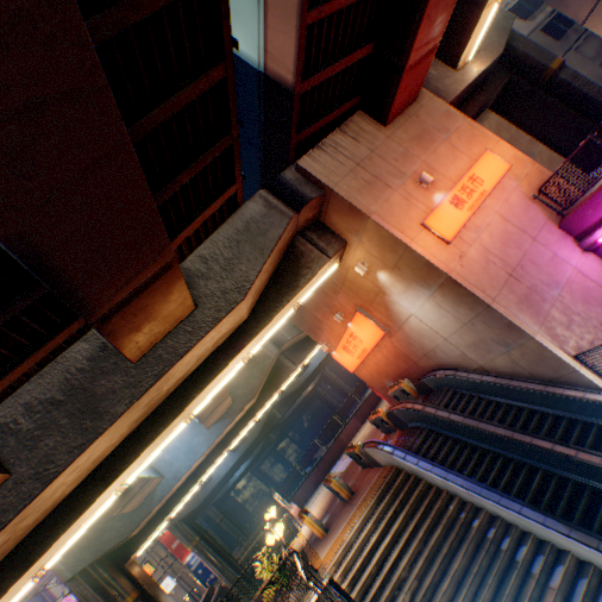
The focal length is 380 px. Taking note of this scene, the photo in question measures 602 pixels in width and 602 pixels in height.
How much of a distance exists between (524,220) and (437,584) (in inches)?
443

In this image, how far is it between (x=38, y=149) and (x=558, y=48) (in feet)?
122

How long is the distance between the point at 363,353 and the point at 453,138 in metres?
10.3

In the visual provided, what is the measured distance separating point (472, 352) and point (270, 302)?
731 centimetres

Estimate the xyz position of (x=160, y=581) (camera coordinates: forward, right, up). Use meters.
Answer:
(46.29, -17.20, -34.54)

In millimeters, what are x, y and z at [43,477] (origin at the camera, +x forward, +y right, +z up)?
(8488, -5588, -3880)

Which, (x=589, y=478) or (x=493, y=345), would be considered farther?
(x=493, y=345)

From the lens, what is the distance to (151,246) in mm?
7434

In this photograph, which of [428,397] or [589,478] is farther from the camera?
[428,397]

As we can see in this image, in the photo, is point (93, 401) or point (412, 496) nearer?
point (93, 401)

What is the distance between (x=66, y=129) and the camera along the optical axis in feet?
15.6

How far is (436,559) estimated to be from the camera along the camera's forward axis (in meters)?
9.81

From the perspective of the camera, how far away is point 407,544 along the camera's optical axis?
1072 cm

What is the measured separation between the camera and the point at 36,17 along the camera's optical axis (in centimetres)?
388

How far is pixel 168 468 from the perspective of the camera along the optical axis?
21280mm

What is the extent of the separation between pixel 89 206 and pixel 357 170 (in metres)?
8.99

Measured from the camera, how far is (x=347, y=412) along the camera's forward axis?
50815 mm

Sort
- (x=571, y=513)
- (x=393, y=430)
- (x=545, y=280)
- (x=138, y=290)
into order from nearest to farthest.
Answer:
(x=138, y=290) → (x=571, y=513) → (x=545, y=280) → (x=393, y=430)

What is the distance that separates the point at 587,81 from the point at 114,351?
23167 millimetres

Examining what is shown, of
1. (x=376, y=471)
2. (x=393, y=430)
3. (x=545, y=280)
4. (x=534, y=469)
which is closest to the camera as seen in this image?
(x=534, y=469)

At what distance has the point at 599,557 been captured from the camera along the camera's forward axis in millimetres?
7396

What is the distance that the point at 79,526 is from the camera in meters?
9.80

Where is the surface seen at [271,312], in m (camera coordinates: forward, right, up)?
(12.19, -0.89, -0.39)
